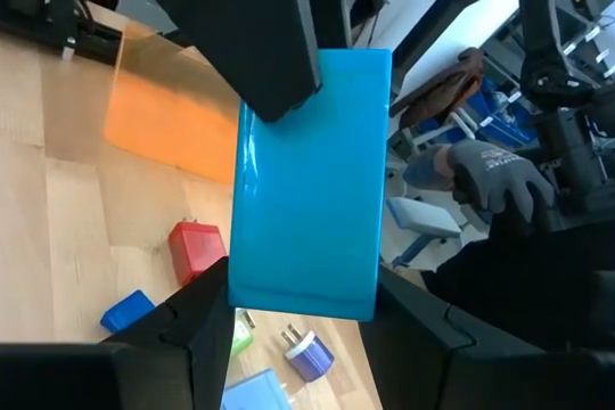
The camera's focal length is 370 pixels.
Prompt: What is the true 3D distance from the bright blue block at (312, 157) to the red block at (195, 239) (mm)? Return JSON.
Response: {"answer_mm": 275}

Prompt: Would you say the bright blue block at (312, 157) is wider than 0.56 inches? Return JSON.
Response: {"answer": true}

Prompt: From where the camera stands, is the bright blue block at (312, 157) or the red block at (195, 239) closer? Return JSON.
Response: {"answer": "bright blue block"}

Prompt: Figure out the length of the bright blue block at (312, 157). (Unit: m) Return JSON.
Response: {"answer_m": 0.06}

